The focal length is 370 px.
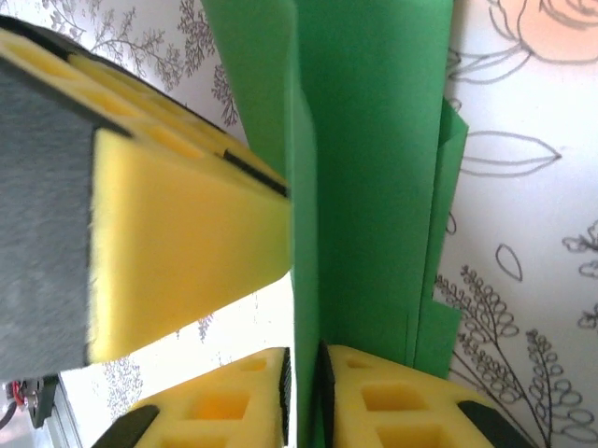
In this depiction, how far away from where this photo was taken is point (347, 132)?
8.3cm

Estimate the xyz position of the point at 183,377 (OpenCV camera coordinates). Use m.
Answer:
(-0.050, 0.065, 0.153)

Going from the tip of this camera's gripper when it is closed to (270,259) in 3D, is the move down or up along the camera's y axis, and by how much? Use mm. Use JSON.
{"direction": "up", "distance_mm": 29}

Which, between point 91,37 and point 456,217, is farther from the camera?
point 91,37

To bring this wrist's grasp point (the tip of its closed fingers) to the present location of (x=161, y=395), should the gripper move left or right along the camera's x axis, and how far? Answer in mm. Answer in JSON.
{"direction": "left", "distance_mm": 27}

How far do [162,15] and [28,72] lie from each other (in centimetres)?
12.4

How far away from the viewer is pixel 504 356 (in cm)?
6.9

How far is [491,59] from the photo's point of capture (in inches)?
2.69

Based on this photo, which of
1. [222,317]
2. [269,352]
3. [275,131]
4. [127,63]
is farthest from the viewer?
[127,63]

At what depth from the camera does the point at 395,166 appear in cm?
7.8

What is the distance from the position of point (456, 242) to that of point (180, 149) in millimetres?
57

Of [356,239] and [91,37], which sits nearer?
[356,239]

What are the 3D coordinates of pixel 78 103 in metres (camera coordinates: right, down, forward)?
(-0.030, -0.016, 0.049)

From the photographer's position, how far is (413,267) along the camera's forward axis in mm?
78

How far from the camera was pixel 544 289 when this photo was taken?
6.4cm

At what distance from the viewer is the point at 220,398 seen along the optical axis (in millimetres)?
70

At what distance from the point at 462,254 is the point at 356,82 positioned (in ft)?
0.142

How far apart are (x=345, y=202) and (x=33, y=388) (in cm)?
35.8

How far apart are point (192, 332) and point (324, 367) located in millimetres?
84

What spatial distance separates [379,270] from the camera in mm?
82

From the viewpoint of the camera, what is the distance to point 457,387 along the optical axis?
67mm

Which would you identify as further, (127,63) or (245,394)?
(127,63)

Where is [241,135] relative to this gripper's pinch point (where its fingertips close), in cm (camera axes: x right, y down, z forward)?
(-2.1, -6.4, 2.6)

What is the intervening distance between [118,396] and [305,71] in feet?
0.680

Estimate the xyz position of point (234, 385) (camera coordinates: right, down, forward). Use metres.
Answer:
(-0.013, 0.031, 0.070)

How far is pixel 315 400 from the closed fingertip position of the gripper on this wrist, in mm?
12

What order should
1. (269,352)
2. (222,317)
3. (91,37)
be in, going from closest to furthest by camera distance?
(269,352) < (222,317) < (91,37)
